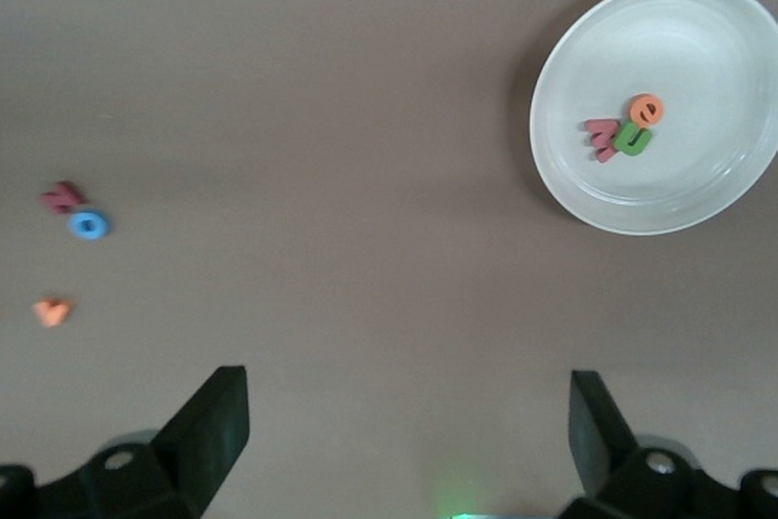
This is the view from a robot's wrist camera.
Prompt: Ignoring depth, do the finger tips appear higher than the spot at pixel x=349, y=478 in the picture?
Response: Yes.

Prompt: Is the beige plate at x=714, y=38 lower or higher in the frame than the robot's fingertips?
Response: In the frame, the beige plate at x=714, y=38 appears higher than the robot's fingertips.

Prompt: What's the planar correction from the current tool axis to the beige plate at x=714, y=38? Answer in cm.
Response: The gripper should go 20.9 cm to the right and 13.7 cm up.

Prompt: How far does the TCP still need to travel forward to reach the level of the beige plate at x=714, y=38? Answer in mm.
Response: Estimated 256 mm.

